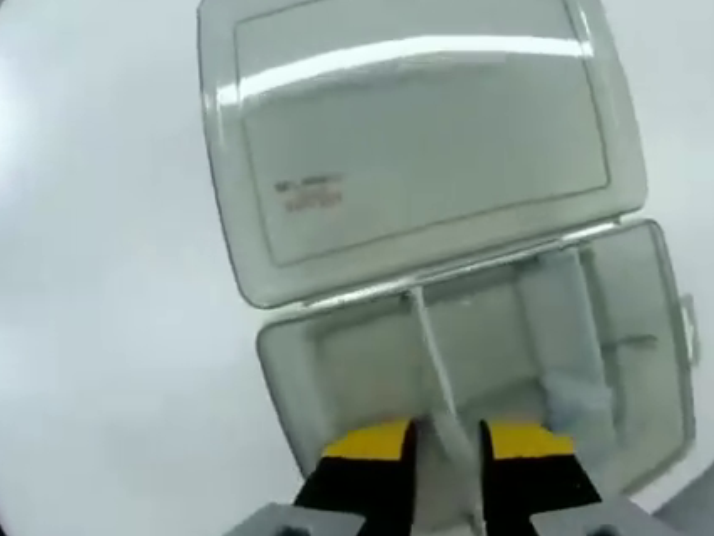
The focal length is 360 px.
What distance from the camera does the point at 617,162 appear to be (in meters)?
0.115

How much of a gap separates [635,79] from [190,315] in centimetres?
30.8

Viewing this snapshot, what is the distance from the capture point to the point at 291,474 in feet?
0.491

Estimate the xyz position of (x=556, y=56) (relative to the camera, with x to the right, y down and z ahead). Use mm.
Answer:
(75, -87, 108)

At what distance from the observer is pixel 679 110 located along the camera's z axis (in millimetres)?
161

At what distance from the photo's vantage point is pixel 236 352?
0.515 feet

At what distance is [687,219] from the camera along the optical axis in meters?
0.152

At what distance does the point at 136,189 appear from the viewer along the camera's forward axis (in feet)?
0.554

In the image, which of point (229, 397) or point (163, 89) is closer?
point (229, 397)

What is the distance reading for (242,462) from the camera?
15.1cm

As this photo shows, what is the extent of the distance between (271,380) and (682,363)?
0.167 m

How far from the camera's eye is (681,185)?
15.5 centimetres

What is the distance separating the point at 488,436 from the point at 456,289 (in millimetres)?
77

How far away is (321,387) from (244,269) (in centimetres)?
6.6

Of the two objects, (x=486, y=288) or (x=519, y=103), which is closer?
(x=519, y=103)

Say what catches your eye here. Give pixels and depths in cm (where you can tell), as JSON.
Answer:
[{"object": "lid", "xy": [417, 116], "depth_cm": 11.5}, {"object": "divider", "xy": [441, 362], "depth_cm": 14.8}, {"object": "clear box", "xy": [647, 383]}, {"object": "white table", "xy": [57, 266]}]

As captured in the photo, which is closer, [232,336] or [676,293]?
[676,293]

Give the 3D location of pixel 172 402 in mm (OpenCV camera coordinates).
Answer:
(-98, 66, 156)
